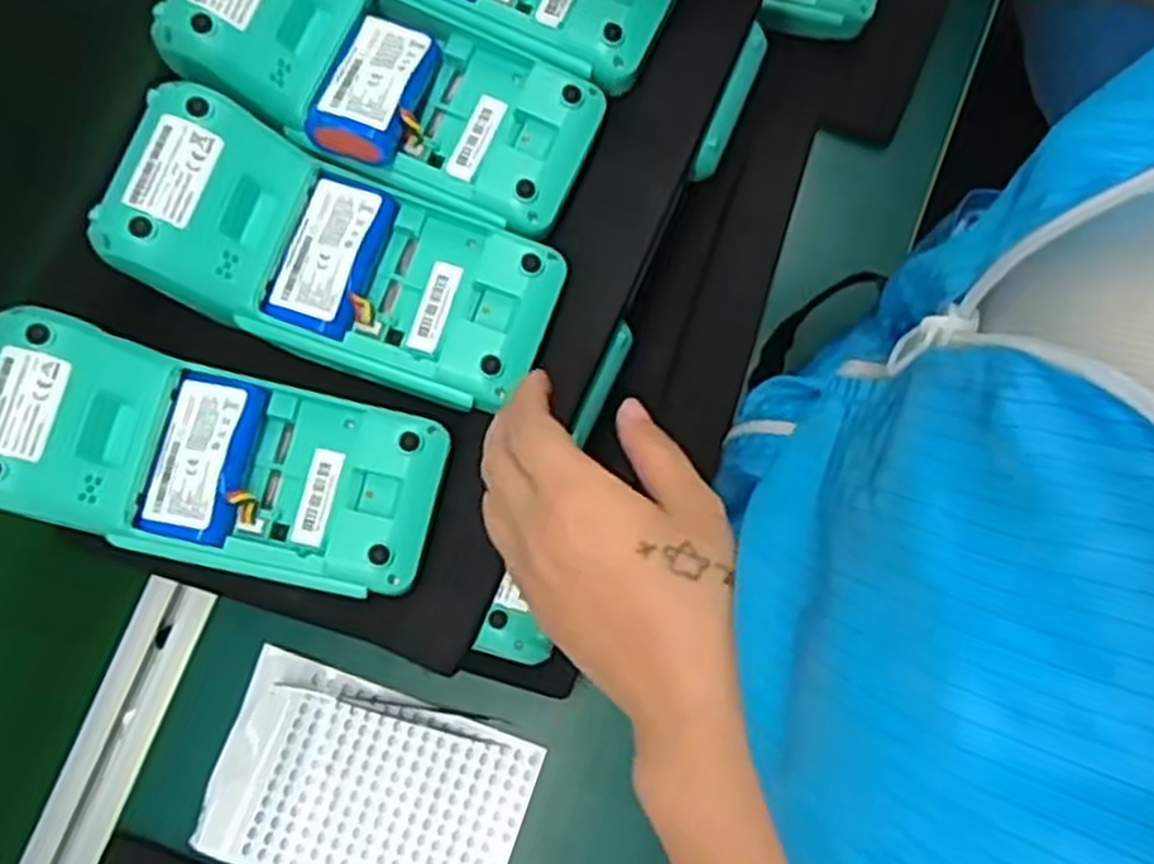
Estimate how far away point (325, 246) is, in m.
0.364
